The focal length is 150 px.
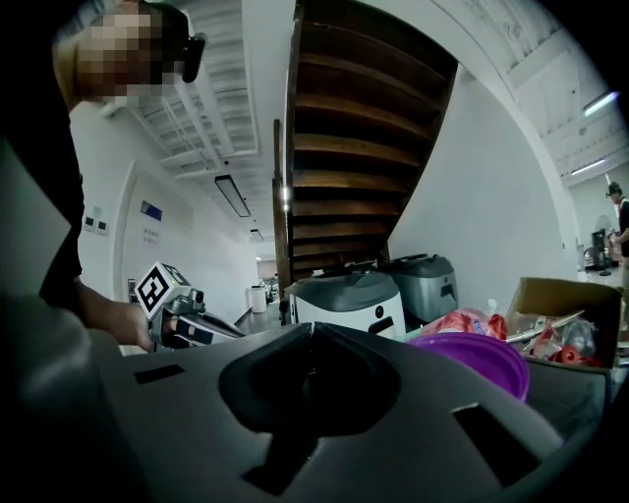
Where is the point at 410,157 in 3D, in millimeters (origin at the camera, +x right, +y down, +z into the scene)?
(889, -850, 1076)

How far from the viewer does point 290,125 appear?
75.8cm

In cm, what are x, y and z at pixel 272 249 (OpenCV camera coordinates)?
(-132.4, -5.5, 478.6)

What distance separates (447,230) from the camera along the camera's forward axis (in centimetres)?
102.6

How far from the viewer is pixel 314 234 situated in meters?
1.545

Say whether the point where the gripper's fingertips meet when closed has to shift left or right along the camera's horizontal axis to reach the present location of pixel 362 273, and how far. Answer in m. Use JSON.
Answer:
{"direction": "right", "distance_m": 0.229}

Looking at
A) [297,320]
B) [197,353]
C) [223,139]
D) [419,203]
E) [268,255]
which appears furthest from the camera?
[268,255]

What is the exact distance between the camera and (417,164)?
1.090 m

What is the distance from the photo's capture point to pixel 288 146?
875 mm

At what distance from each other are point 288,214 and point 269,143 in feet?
2.489

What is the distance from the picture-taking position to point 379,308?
57.5 centimetres

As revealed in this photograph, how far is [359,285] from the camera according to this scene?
1.897 ft

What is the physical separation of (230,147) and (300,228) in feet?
3.554

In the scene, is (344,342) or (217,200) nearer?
(344,342)

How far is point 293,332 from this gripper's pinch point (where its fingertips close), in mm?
15

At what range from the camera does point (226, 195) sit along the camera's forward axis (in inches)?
73.74

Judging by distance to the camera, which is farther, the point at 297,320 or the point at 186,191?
the point at 186,191

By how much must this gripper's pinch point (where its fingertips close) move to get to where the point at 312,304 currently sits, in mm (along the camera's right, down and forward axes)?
(4, 169, 489)

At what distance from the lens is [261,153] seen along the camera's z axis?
4.459 feet

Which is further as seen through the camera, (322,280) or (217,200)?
(217,200)

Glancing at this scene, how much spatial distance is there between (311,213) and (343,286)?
35.39 inches

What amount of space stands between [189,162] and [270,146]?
0.908 m

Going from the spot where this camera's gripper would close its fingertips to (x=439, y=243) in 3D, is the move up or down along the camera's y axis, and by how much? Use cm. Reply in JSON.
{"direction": "up", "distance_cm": 12.3}

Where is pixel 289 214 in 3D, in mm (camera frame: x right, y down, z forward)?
(-213, -328, 1314)

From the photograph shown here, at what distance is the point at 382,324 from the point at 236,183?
8.468 feet

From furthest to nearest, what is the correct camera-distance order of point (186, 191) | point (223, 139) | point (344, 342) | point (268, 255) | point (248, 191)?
point (268, 255) > point (248, 191) > point (186, 191) > point (223, 139) > point (344, 342)

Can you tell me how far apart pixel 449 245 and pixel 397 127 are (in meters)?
1.065
